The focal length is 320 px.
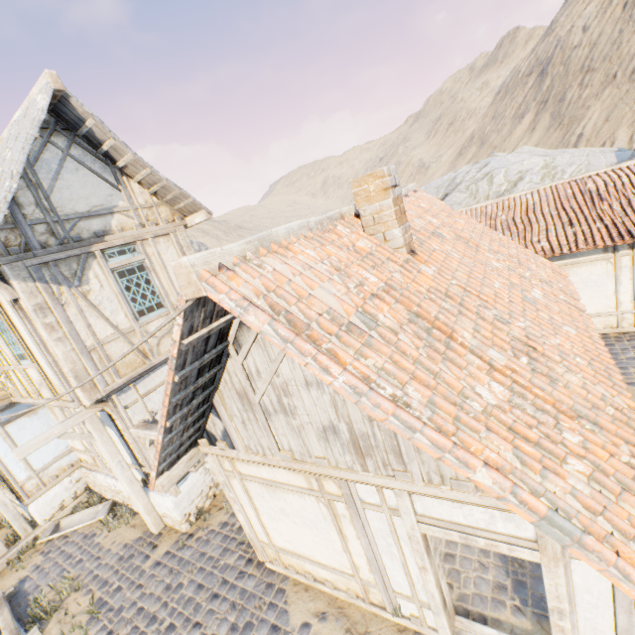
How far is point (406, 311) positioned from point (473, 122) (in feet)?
291

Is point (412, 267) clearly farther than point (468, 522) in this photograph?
Yes

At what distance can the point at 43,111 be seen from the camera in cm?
579

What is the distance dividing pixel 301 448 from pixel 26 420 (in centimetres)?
1016

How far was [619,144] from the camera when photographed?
30.0m

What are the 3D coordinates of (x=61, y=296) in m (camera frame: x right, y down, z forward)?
(-5.09, -0.42, 6.30)

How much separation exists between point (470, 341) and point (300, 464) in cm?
267

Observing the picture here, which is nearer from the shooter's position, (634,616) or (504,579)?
(634,616)

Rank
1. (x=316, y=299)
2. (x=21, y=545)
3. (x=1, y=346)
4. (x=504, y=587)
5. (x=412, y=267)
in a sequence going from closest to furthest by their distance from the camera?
(x=316, y=299)
(x=412, y=267)
(x=504, y=587)
(x=1, y=346)
(x=21, y=545)

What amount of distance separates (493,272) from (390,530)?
4.29m

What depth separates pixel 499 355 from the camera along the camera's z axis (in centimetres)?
326

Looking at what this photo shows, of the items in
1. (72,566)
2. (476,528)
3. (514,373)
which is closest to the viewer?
(514,373)

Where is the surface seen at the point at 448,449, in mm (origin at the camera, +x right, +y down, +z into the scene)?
(864, 870, 2086)

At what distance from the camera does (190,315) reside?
2.84 meters

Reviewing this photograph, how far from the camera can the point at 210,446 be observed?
5.27 m

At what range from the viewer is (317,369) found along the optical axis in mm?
2256

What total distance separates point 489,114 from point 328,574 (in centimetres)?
7812

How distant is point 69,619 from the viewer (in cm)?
665

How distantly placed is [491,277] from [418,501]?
353cm

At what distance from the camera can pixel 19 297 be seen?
5855 millimetres

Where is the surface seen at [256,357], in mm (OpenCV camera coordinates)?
(-739, 486, 3844)

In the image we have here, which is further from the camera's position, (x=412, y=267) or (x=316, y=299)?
(x=412, y=267)

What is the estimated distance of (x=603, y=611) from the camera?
10.2ft
